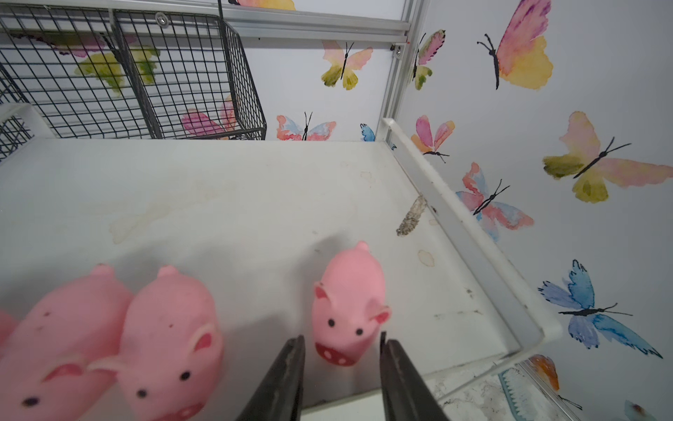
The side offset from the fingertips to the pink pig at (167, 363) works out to 0.05 m to the left.
